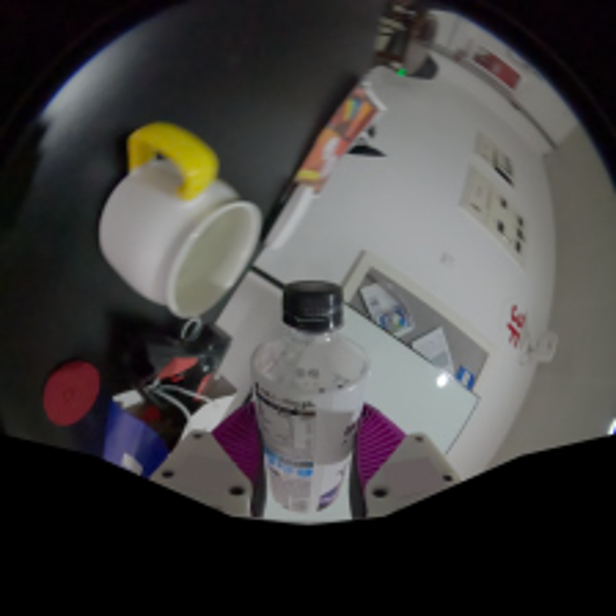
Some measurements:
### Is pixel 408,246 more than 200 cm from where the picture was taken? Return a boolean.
false

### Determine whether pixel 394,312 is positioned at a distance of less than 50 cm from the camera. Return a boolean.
false

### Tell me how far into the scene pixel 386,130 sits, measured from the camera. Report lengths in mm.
about 1307 mm

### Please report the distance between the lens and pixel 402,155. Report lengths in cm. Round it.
about 129 cm

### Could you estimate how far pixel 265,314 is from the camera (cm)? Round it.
about 115 cm

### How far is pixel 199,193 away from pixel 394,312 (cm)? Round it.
about 119 cm

